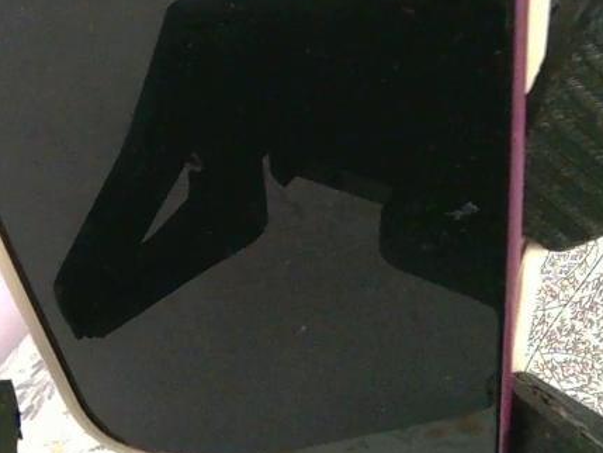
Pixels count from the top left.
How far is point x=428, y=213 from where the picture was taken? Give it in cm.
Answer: about 7.3 centimeters
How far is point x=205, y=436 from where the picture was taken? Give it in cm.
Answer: about 10.1 centimeters
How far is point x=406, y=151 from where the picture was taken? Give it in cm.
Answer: about 6.9 centimeters
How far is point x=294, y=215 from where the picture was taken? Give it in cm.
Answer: about 7.5 centimeters
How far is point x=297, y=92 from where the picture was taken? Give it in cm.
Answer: about 6.6 centimeters
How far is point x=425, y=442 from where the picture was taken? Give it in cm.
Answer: about 9.4 centimeters
